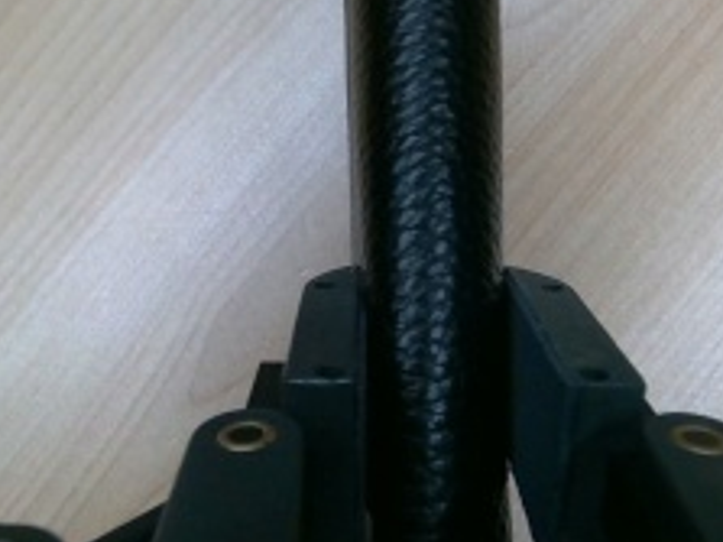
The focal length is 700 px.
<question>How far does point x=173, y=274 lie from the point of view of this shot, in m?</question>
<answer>0.186 m</answer>
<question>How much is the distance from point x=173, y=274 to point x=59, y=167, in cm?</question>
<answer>4.6 cm</answer>
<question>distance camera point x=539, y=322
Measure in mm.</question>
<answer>88 mm</answer>
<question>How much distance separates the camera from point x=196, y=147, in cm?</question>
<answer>19.1 cm</answer>
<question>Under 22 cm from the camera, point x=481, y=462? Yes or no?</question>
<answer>yes</answer>
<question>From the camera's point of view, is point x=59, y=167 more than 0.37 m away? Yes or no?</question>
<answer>no</answer>
